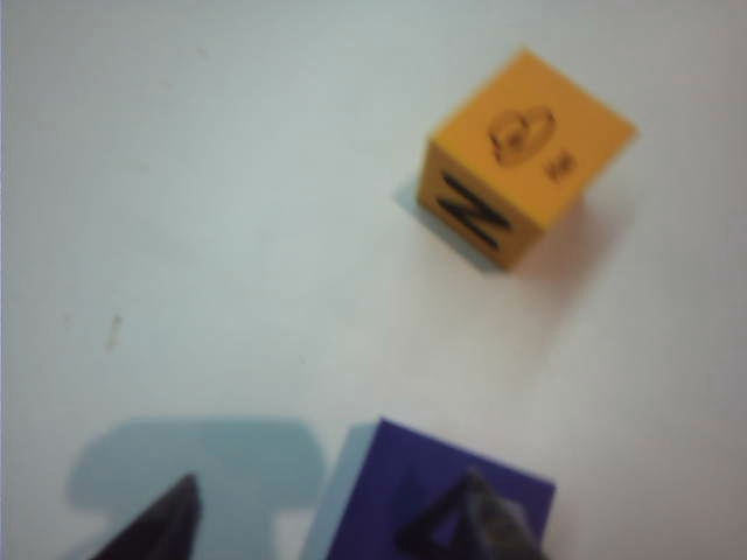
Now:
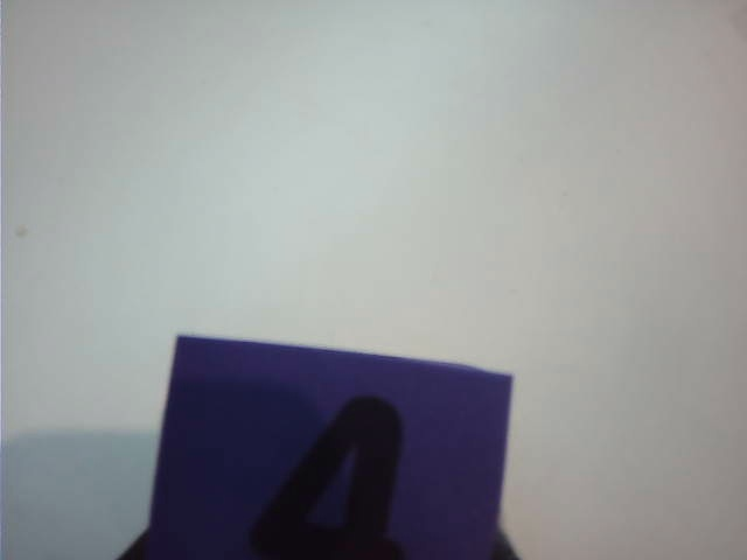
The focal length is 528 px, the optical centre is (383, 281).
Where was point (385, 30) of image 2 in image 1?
out of view
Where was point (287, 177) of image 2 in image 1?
out of view
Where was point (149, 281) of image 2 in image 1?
[307, 70]
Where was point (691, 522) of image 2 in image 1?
out of view
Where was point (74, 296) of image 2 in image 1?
[254, 90]
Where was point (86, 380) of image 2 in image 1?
[282, 148]
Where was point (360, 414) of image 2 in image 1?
moved
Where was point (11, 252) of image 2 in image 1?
[196, 66]
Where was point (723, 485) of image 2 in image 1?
out of view
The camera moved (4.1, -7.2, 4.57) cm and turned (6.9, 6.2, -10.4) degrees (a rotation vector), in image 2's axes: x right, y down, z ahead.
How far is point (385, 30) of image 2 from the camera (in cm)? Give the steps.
Same point in image 1: out of view, so can't triangulate
Estimated depth ≈ 26.3 cm
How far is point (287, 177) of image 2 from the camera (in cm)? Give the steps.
Same point in image 1: out of view, so can't triangulate
Estimated depth ≈ 22.2 cm
